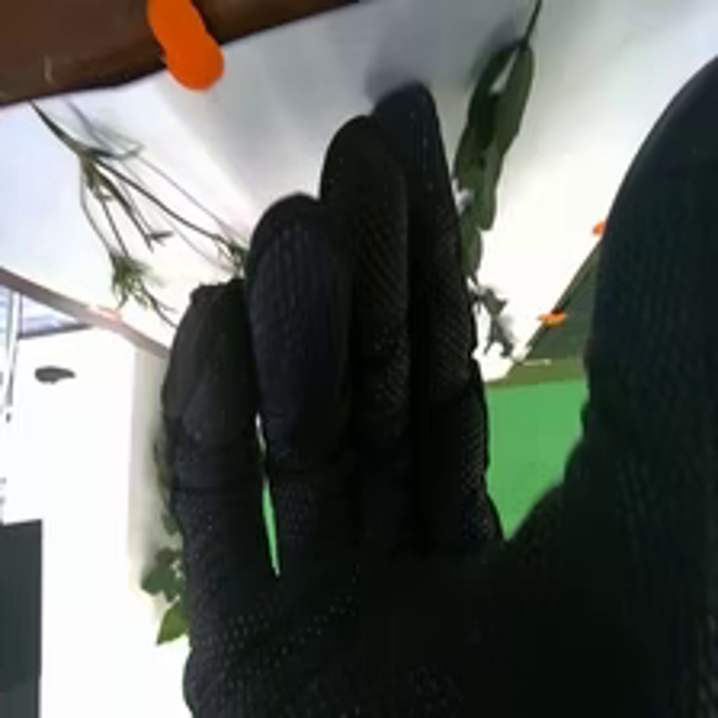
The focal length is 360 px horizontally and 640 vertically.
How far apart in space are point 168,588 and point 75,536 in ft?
2.122

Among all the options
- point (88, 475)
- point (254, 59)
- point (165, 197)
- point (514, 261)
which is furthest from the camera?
point (88, 475)

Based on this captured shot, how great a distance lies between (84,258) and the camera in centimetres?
17.6

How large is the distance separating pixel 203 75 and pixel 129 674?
3.243 metres

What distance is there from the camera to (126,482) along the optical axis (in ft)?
8.751

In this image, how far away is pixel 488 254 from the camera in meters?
0.201

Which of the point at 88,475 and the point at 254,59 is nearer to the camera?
the point at 254,59

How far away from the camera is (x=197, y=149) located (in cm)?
12.9

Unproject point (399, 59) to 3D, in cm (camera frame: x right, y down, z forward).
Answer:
(1.1, -4.9, 10.6)

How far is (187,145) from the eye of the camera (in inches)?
5.02

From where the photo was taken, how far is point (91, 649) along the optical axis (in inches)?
96.74

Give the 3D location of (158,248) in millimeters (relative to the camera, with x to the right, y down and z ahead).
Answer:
(-98, -29, 173)

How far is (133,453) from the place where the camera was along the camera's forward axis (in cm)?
271.1

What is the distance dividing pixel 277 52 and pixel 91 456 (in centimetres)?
313.0

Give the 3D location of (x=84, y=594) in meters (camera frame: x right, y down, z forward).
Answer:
(-1.903, 0.919, 2.461)

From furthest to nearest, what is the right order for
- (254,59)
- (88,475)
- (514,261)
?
(88,475)
(514,261)
(254,59)

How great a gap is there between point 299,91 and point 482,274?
14.2 cm

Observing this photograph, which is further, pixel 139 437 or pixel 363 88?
pixel 139 437

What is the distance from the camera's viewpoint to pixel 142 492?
107.35 inches

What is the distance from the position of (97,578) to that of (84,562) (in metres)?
0.103

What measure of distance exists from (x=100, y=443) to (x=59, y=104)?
3.082 metres

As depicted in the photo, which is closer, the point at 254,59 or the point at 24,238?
the point at 254,59

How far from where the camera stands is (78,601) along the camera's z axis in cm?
243.8
